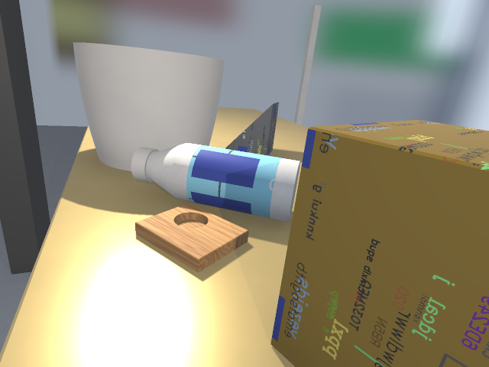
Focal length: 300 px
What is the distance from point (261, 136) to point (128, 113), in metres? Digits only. 0.19
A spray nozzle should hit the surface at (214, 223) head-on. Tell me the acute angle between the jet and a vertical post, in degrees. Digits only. 0
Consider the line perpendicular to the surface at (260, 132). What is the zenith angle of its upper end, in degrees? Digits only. 90
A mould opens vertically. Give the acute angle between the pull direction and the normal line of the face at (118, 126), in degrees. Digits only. 80
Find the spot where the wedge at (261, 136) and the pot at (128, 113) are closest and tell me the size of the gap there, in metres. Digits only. 0.04
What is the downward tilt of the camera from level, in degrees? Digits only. 20
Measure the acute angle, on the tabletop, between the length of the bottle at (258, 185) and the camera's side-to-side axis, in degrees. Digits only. 15
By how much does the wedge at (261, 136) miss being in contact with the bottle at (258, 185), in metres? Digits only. 0.16
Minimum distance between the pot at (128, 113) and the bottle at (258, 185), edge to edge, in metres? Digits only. 0.03
